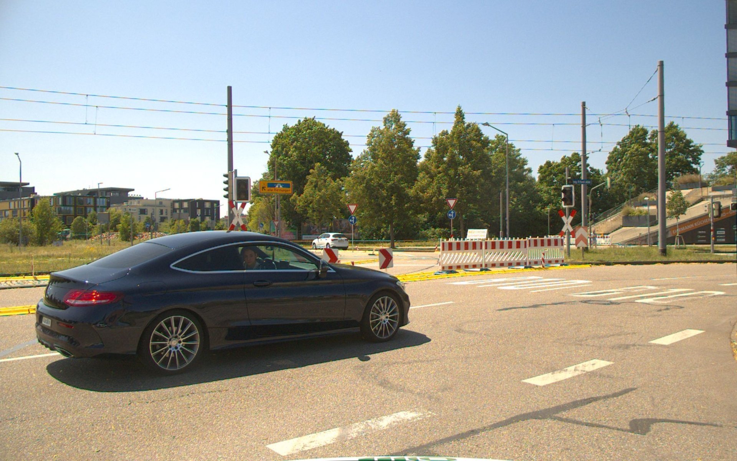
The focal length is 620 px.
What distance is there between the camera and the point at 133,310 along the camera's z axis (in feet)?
19.7

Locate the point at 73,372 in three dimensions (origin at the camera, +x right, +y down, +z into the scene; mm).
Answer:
(-2722, 1254, 5596)

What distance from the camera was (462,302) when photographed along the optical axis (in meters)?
12.2

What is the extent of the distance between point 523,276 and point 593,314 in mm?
7980

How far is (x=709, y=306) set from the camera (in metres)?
11.7

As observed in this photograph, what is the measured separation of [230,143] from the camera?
33.6 m

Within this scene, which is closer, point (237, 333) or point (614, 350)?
point (237, 333)

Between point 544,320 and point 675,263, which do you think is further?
point 675,263

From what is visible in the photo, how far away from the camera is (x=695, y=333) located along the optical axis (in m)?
8.67

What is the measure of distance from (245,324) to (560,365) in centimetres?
346

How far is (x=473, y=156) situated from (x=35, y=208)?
56090 millimetres

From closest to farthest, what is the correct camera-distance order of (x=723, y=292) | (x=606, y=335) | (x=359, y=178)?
(x=606, y=335), (x=723, y=292), (x=359, y=178)

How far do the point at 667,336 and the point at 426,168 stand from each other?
5012cm

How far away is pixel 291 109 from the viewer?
28237 millimetres

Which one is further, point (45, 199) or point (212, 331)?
point (45, 199)

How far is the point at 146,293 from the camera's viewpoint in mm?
6057

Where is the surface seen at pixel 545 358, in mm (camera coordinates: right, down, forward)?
(1968, 1441, 7124)

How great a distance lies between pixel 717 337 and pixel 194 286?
6.87 m

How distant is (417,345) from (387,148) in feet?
184

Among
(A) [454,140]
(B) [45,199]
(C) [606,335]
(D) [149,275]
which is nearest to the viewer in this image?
(D) [149,275]

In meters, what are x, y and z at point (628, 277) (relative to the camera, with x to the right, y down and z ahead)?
(7.46, 1.43, 18.19)

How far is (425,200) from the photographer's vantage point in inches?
2184

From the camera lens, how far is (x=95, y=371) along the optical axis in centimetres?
633
